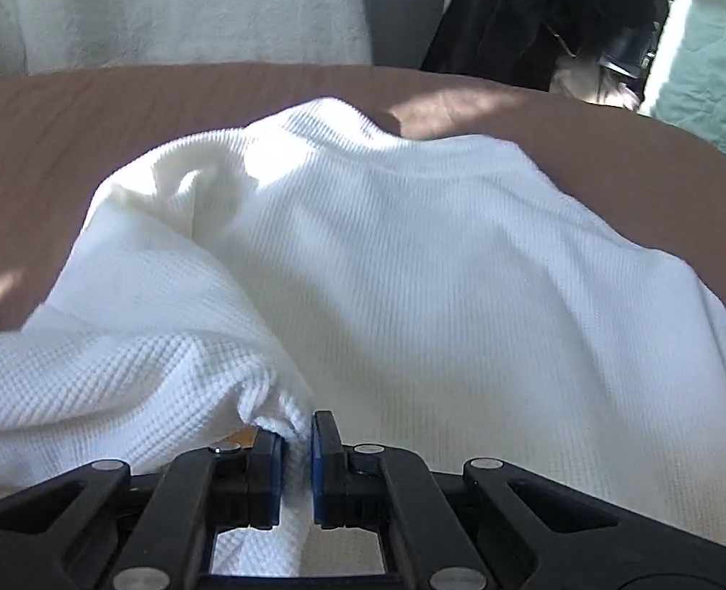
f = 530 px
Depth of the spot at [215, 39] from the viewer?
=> 25.5 inches.
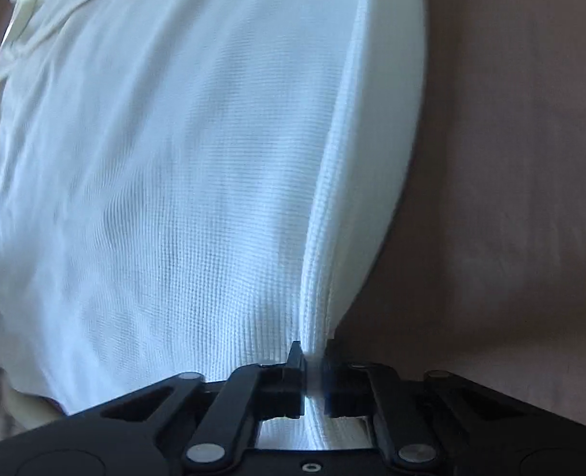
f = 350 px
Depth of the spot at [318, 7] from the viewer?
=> 6.2 inches.
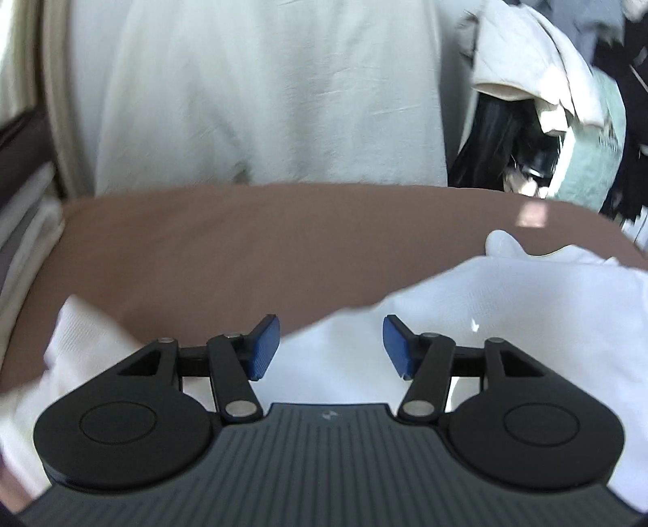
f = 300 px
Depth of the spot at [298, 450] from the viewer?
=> 1.9 inches.
